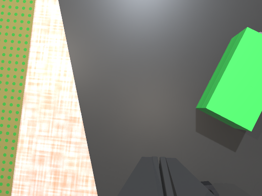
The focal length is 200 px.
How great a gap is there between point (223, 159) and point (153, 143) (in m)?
0.058

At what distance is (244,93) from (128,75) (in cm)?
8.8

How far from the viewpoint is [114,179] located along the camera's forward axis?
166mm

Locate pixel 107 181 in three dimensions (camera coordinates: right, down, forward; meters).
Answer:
(-0.019, 0.068, 0.166)

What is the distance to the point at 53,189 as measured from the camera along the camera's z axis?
16.8 centimetres

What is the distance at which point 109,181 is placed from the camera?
16.6 centimetres

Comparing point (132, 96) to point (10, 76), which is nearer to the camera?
point (132, 96)

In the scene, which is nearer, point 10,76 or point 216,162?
point 216,162

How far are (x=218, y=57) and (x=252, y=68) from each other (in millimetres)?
31

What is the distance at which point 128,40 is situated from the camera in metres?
0.172

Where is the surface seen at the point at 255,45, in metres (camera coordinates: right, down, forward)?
(0.089, -0.037, 0.145)

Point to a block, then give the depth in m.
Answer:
(237, 83), 0.144 m

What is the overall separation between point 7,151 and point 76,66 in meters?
0.921

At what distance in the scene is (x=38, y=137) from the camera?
0.170 m

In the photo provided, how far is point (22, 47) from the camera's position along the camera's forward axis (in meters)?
0.923

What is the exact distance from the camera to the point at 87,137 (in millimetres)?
168

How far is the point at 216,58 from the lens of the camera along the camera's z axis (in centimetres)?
16.9

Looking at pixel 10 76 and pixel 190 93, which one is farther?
pixel 10 76
